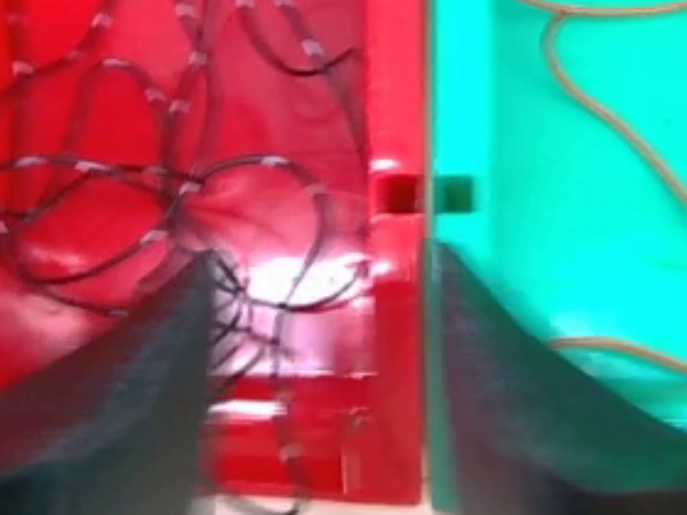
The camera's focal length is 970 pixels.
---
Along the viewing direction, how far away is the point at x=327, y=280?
0.241 m

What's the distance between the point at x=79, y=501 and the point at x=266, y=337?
0.175 m

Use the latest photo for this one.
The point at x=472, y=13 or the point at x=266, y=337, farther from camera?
The point at x=266, y=337

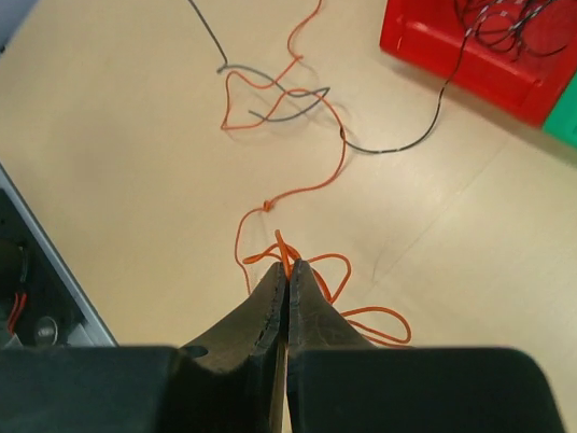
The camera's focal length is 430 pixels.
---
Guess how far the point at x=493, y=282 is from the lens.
0.271 m

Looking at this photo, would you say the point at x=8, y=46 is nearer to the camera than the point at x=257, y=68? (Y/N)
N

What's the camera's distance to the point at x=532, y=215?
0.267 m

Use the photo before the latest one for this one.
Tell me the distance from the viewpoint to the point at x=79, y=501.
0.067 m

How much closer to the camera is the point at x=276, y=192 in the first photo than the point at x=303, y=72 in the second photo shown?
0.104 m

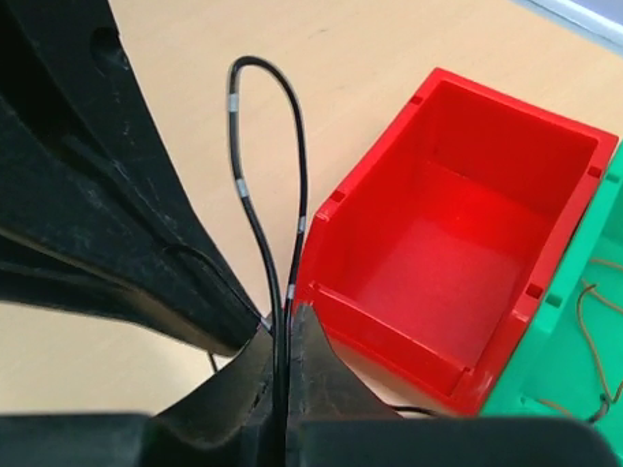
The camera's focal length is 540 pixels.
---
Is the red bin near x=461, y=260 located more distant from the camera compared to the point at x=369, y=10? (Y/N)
N

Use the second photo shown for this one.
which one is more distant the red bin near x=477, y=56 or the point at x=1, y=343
The point at x=1, y=343

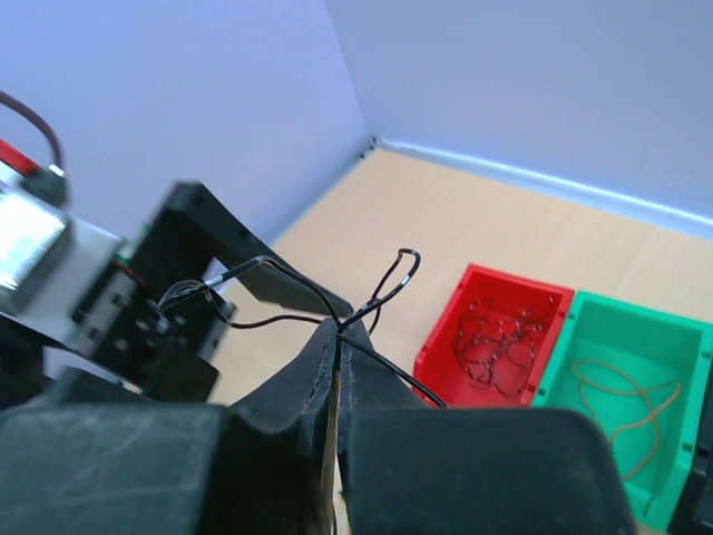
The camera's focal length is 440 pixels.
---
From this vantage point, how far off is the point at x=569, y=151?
0.618 m

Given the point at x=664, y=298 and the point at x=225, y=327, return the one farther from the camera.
The point at x=664, y=298

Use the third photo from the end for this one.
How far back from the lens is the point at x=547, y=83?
0.230 m

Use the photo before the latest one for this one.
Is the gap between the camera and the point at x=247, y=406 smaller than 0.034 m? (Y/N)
N

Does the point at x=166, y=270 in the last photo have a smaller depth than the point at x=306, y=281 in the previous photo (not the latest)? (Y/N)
Y

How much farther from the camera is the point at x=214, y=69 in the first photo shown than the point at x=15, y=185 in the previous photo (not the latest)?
0.162 m

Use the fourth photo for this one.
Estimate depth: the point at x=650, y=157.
0.547 m

